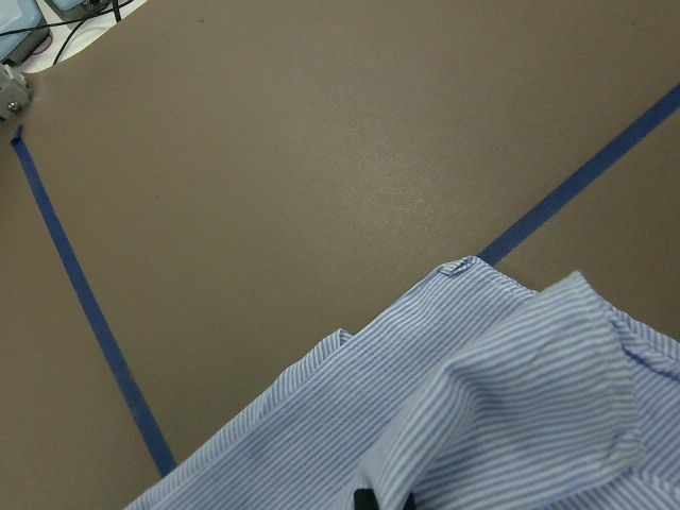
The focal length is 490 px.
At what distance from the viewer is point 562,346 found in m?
0.192

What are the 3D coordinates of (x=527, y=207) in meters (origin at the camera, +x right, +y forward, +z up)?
(0.097, 0.257, 0.024)

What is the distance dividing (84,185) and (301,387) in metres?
0.243

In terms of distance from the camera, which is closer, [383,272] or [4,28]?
[383,272]

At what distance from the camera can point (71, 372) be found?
293mm

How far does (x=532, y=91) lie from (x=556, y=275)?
0.118 metres

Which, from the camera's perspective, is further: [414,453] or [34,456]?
[34,456]

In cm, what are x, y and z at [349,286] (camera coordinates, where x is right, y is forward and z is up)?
(0.4, 26.5, -1.8)

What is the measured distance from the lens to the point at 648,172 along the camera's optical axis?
0.810ft

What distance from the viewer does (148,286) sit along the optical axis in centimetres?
30.7

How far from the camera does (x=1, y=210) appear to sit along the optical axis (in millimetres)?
381

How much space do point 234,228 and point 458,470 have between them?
190mm

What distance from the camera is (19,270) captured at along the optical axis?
0.346 meters

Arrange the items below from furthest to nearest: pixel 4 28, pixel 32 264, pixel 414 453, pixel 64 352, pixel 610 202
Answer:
1. pixel 4 28
2. pixel 32 264
3. pixel 64 352
4. pixel 610 202
5. pixel 414 453

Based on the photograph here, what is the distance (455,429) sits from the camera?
0.616 feet

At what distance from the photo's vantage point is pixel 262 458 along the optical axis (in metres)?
0.227

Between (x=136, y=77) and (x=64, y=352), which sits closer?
(x=64, y=352)

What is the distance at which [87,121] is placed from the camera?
1.313ft

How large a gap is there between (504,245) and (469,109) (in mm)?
94

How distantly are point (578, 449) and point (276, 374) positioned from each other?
0.141 metres

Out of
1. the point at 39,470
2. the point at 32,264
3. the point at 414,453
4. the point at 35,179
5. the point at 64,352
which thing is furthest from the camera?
the point at 35,179

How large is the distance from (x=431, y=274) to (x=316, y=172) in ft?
0.342

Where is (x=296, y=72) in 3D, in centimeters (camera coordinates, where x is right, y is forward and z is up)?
(-3.2, 35.4, 13.0)
